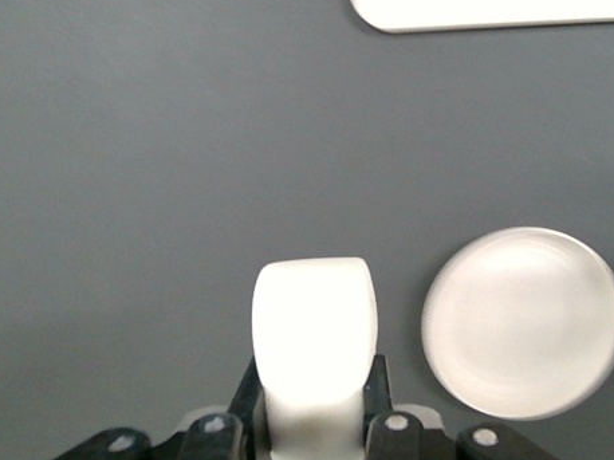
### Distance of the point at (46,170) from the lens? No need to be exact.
~20 inches.

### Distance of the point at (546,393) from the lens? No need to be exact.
~21 inches.

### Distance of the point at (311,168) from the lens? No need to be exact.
~20 inches.

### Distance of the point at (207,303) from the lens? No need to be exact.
~21 inches.

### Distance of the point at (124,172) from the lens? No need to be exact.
~20 inches.

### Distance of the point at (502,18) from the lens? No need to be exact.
~19 inches.

